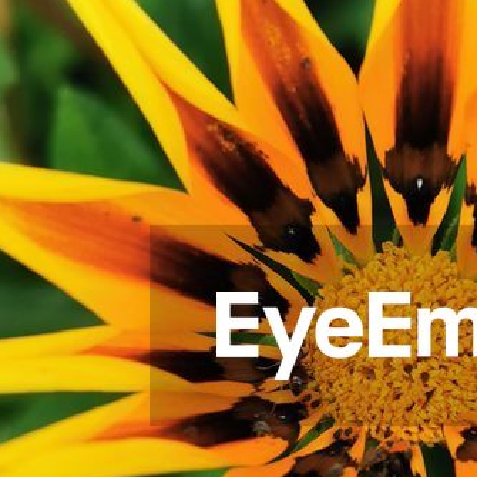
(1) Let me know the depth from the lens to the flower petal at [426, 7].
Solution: About 17.9 centimeters.
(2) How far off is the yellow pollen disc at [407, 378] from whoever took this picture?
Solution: About 19.8 centimeters.
